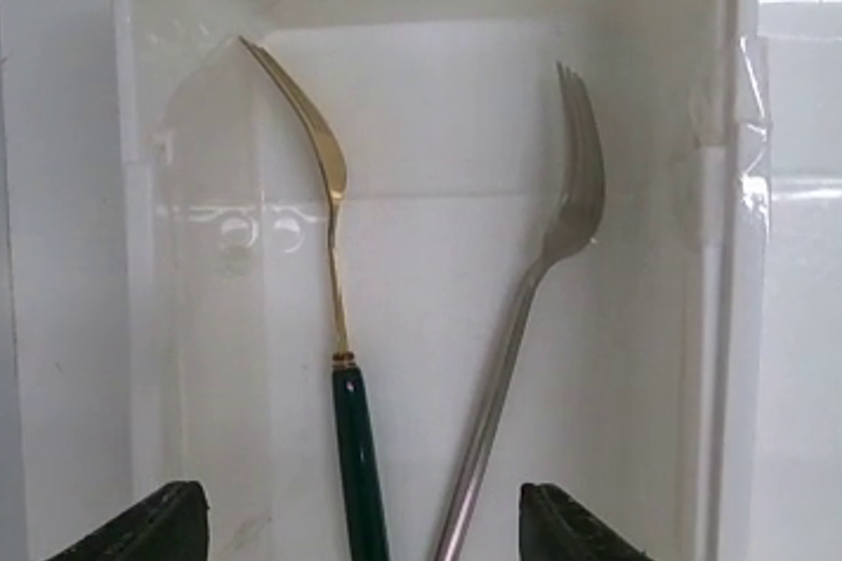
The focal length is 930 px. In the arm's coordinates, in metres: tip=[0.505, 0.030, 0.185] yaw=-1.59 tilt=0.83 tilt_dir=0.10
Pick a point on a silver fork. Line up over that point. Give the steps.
Silver fork: at (581, 206)
Spot straight below the gripper: (437, 418)
Error right in the picture: about 0.047 m
Error up in the picture: about 0.067 m
Picture right, in the arm's axes = (cos(yaw), sin(yaw)) = (cos(-1.59), sin(-1.59)) = (-0.019, -1.000)
Picture up, in the arm's axes = (-sin(yaw), cos(yaw)) = (1.000, -0.019)
Move = error right * picture right + error up * picture up = 0.047 * (-0.019, -1.000) + 0.067 * (1.000, -0.019) = (0.066, -0.048) m
Goal = tip + move = (0.505, 0.030) + (0.066, -0.048) = (0.571, -0.018) m
Length of the move = sqrt(0.066^2 + (-0.048)^2) = 0.082 m
Lined up before moving (within 0.02 m)? 0.082 >= 0.02, so no
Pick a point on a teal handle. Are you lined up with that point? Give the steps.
Teal handle: at (350, 399)
Spot straight below the gripper: (437, 418)
Error right in the picture: about -0.027 m
Error up in the picture: about 0.006 m
Picture right, in the arm's axes = (cos(yaw), sin(yaw)) = (cos(-1.59), sin(-1.59)) = (-0.019, -1.000)
Picture up, in the arm's axes = (-sin(yaw), cos(yaw)) = (1.000, -0.019)
Move = error right * picture right + error up * picture up = -0.027 * (-0.019, -1.000) + 0.006 * (1.000, -0.019) = (0.007, 0.027) m
Goal = tip + move = (0.505, 0.030) + (0.007, 0.027) = (0.512, 0.057) m
Length of the move = sqrt(0.007^2 + 0.027^2) = 0.028 m
Lined up (within 0.02 m)? 0.028 >= 0.02, so no
